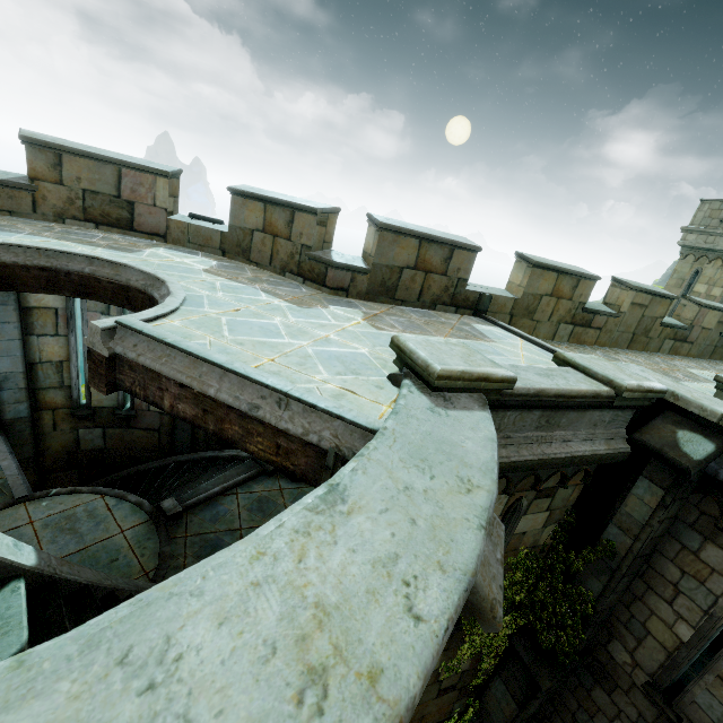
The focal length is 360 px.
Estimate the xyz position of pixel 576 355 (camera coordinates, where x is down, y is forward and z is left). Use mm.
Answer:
(-94, 5445, -3242)

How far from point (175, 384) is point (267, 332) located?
4.15 feet

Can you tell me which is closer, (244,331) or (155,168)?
(244,331)

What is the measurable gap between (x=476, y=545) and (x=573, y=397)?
333 cm

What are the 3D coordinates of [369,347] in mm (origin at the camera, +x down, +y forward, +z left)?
(-176, 4512, -106)

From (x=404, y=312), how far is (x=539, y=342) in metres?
2.57

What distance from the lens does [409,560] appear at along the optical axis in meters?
1.56

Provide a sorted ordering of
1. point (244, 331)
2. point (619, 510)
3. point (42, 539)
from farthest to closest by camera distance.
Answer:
point (42, 539) > point (619, 510) > point (244, 331)

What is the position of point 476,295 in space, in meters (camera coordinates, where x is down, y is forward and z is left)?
(-1.46, 7.96, -2.53)

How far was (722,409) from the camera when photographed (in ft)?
15.5

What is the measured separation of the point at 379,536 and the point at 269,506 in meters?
6.65

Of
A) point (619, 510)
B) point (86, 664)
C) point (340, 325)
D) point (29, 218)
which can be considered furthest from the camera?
point (29, 218)

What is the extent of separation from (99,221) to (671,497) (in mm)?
11028

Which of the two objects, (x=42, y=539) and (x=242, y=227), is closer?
(x=42, y=539)

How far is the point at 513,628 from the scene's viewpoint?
686 centimetres

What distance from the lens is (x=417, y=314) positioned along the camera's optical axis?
698 centimetres

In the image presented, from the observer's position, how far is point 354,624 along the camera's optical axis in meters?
1.27

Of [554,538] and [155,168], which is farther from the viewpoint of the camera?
[155,168]

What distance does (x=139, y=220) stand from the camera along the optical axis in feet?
25.0

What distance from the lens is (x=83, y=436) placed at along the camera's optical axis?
9.10 metres

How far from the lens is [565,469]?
17.7 ft

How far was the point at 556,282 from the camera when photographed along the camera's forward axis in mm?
8695

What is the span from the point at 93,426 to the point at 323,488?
9829 mm
